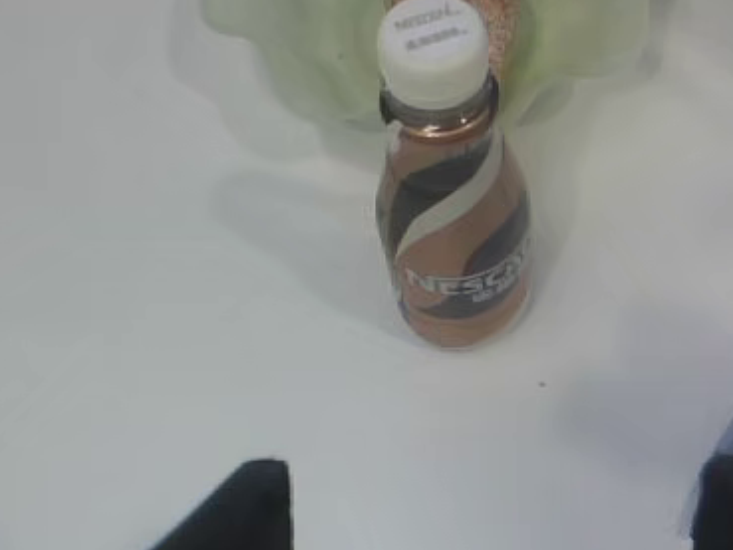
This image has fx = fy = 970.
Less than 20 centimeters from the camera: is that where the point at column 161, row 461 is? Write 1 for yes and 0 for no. 0
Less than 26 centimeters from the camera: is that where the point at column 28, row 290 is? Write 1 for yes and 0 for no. 0
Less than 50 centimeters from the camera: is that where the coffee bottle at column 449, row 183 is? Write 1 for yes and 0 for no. 1
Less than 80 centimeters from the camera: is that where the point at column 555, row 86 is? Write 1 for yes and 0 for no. 1
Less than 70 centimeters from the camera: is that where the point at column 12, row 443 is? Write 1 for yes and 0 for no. 1
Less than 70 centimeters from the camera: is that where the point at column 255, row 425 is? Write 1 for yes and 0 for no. 1
